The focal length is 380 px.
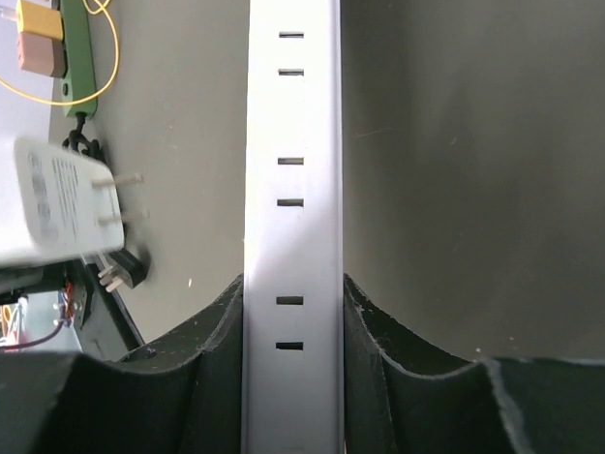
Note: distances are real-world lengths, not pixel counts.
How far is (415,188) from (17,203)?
151mm

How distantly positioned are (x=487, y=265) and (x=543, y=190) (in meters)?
0.036

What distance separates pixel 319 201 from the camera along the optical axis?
0.112 m

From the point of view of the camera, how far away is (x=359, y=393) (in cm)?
9.2

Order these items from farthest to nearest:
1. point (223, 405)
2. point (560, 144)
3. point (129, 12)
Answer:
point (129, 12) > point (560, 144) > point (223, 405)

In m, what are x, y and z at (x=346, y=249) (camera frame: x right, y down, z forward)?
(0.024, 0.012, 0.209)

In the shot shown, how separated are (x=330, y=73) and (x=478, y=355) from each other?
0.129 meters

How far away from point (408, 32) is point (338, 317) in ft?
0.467

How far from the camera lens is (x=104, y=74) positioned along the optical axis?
1.539 ft

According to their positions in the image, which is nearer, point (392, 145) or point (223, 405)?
point (223, 405)

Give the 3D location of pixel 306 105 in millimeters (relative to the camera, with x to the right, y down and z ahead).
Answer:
(1, -37, 116)

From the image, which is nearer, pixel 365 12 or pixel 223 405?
pixel 223 405

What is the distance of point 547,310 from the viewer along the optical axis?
141 millimetres

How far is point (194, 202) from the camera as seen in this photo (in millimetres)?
324

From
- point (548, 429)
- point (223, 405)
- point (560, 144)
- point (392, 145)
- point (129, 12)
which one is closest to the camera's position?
point (548, 429)

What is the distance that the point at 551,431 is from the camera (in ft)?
0.099

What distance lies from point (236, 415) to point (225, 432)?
0.014m

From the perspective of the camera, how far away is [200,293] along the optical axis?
0.319 metres

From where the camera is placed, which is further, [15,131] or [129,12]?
[15,131]

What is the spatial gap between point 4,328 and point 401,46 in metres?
1.248

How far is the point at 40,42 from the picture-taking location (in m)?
0.463

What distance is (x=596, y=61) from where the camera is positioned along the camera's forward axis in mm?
129

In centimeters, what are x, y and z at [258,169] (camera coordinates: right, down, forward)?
(-1.3, -1.7, 11.4)
